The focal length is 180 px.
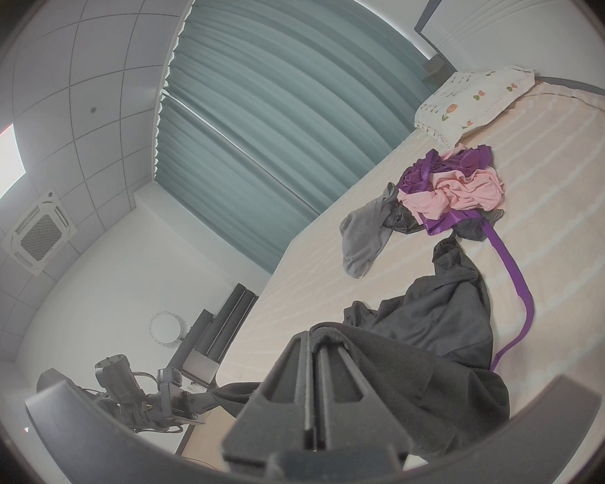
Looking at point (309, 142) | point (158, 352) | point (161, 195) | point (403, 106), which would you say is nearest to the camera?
point (403, 106)

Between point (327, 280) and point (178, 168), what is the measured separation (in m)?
2.78

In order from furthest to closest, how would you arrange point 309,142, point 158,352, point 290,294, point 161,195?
1. point 161,195
2. point 158,352
3. point 309,142
4. point 290,294

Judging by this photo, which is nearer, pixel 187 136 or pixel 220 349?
pixel 187 136

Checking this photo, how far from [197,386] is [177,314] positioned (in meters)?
1.11

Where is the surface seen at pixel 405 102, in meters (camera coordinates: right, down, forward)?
(0.778, -1.068, 1.017)

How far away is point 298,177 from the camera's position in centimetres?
176.0

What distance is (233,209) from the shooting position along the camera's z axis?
2381 millimetres

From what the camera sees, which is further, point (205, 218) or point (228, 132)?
point (205, 218)

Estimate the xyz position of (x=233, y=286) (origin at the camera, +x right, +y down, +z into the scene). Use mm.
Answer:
(-1165, 738, 2852)

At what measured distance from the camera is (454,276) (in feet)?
0.73

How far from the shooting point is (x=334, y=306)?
51.5cm

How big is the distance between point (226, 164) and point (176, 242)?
165.5cm

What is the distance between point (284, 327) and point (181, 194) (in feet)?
9.57

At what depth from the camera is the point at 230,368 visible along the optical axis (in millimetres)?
854

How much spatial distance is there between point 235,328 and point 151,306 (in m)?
1.33

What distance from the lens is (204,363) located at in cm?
214.3

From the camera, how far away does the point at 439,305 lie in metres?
0.23

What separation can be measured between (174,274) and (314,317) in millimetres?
2850

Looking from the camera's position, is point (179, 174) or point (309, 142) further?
point (179, 174)

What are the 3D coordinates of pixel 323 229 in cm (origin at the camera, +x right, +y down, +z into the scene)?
(14.1, -8.1, 116.9)

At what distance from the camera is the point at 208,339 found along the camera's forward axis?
84.07 inches

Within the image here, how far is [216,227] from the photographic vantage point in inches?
110.19
